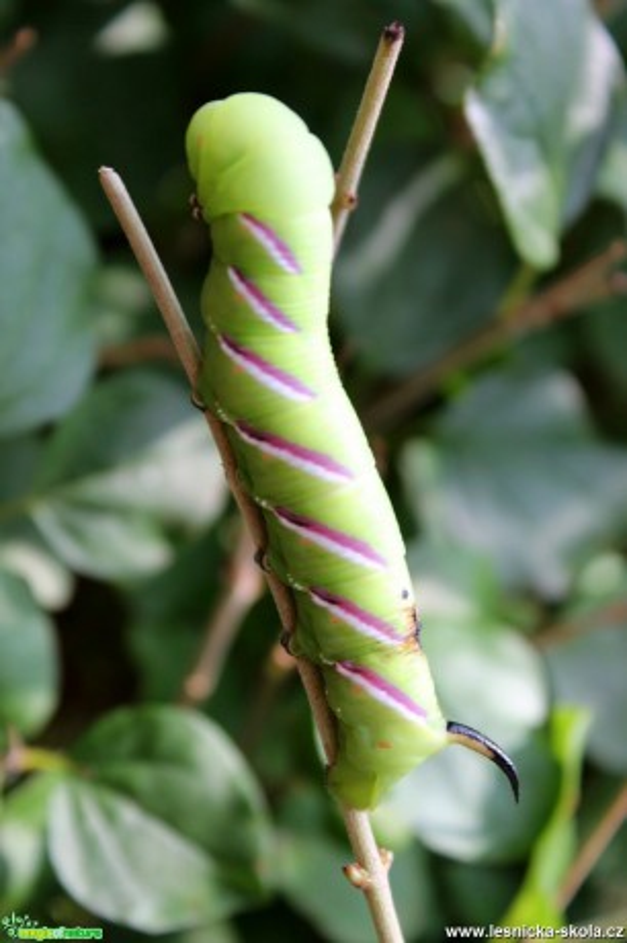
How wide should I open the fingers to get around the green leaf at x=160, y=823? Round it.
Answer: about 3cm
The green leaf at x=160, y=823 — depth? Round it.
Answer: about 24cm
